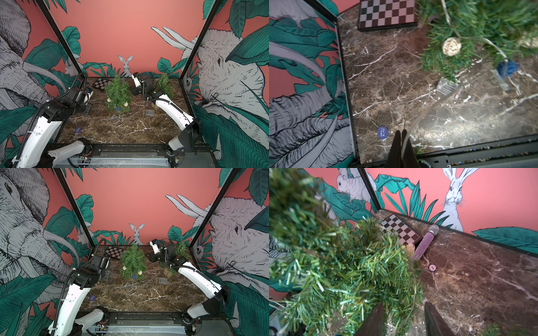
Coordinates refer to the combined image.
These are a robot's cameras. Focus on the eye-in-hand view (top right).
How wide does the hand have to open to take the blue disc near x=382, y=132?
About 4.8 cm

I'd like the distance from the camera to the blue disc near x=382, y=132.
About 38.6 cm

